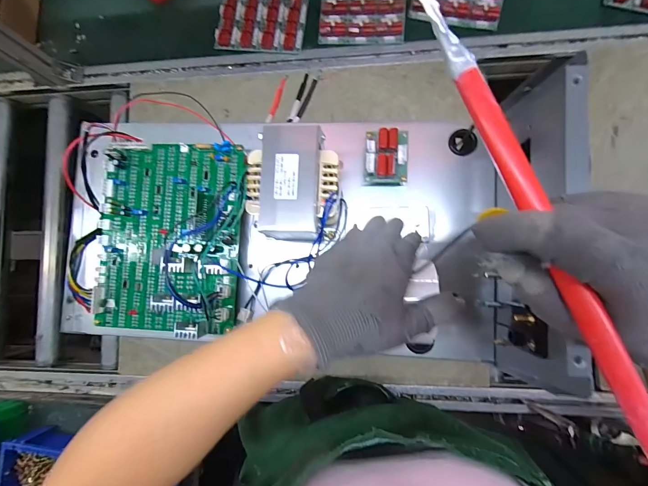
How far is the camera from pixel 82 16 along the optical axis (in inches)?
28.75

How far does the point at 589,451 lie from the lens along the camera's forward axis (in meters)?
0.485

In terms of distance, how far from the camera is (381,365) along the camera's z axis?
1.909ft

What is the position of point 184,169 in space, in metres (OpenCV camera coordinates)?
(-0.160, -0.084, 0.370)

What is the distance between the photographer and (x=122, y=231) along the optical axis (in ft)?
1.210

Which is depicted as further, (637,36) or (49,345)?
(49,345)

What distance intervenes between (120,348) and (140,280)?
15.14 inches

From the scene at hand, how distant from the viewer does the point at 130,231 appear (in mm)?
368

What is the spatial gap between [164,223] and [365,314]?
0.847 ft

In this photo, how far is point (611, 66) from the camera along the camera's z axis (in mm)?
572

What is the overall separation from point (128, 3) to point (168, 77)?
0.219 meters

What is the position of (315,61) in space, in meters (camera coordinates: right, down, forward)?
(-0.018, -0.365, 0.654)

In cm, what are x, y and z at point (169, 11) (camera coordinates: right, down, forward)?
(-34.0, -51.1, 71.4)

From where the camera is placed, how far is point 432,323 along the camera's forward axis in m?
0.247

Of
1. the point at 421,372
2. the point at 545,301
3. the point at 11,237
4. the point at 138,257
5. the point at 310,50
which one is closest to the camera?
the point at 545,301

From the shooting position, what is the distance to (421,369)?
1.897ft

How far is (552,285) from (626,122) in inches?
24.44

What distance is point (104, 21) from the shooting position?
0.722 m

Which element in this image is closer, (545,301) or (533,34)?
(545,301)

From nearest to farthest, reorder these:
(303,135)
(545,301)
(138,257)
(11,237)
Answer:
(545,301) → (303,135) → (138,257) → (11,237)

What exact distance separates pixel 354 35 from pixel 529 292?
63.8cm

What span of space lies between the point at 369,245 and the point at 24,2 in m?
1.012

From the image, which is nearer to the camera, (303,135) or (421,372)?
(303,135)
